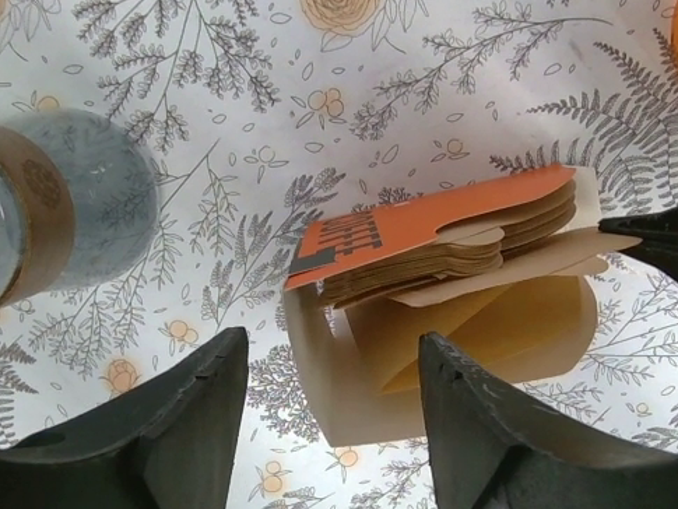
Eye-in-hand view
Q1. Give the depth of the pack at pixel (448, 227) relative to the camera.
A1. The pack at pixel (448, 227) sits 18.4 cm from the camera.

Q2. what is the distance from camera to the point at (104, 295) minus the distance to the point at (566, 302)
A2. How much farther the point at (104, 295) is than the point at (566, 302) from the camera: 7.6 cm.

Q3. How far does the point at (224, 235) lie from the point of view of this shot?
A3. The point at (224, 235) has a depth from the camera of 28.7 cm.

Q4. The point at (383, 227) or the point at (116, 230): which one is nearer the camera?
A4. Measured from the camera, the closer of the point at (383, 227) and the point at (116, 230) is the point at (383, 227).

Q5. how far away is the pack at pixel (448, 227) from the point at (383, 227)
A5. A string stretched from the point at (383, 227) to the pack at pixel (448, 227) would measure 3.5 cm.

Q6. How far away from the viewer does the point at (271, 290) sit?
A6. From the lens, the point at (271, 290) is about 29.1 cm away.

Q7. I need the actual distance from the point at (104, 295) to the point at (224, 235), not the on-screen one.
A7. Measured in 3D, the distance from the point at (104, 295) to the point at (224, 235) is 7.6 cm.

